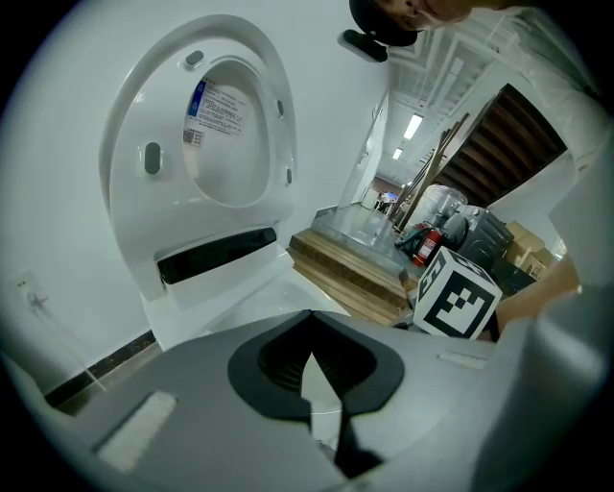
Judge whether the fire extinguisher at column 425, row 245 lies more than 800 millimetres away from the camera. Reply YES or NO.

YES

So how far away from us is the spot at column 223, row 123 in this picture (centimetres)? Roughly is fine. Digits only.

22

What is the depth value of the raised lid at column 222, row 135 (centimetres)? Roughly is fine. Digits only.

23

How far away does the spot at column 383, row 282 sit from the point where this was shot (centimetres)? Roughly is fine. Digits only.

100

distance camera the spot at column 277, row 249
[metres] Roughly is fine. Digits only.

0.45

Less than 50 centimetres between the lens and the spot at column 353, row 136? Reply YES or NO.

NO

